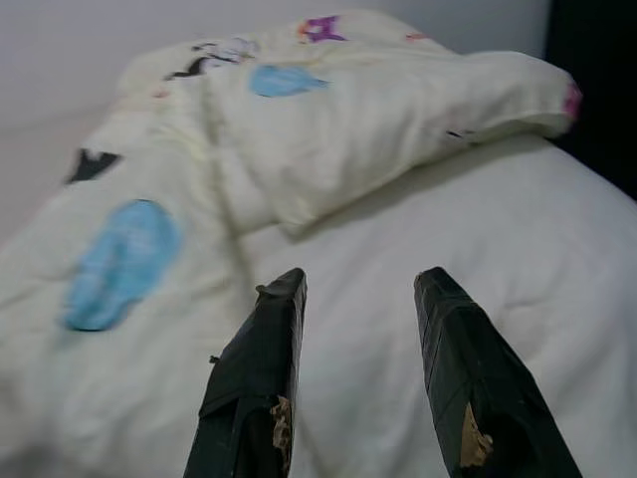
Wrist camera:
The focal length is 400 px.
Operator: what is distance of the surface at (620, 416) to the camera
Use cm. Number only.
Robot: 26.2
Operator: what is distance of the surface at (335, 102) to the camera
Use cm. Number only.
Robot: 37.7
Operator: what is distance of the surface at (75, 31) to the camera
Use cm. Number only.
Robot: 85.7
